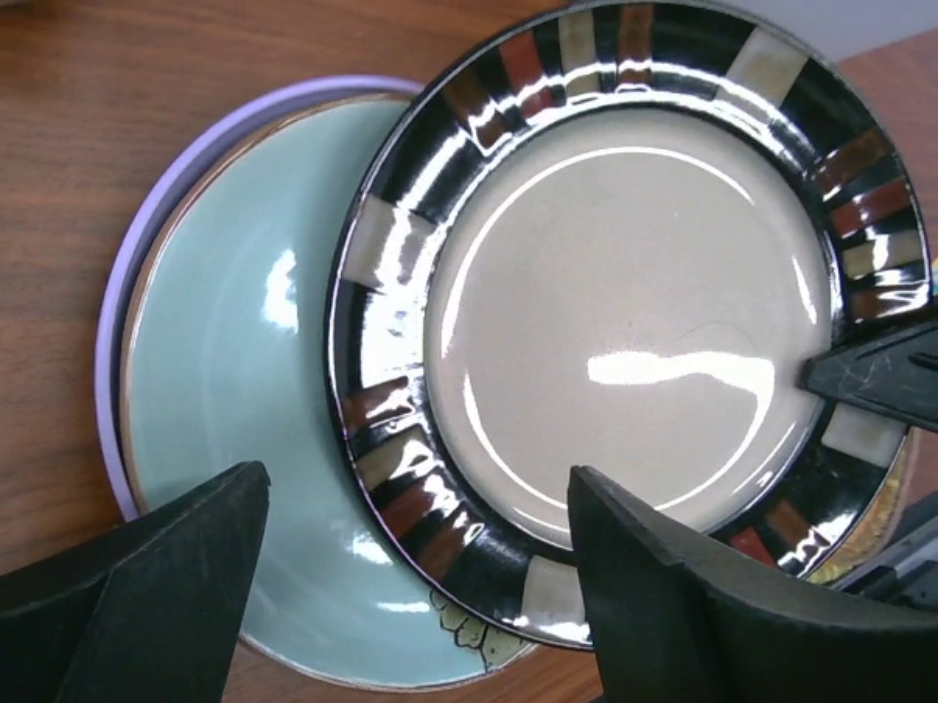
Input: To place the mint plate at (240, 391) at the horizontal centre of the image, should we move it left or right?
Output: right
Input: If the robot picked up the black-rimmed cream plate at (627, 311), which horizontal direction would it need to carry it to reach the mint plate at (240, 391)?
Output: left
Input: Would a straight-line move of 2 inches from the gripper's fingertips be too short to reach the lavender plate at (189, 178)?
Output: yes
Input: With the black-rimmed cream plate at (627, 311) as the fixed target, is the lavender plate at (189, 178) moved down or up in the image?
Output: down
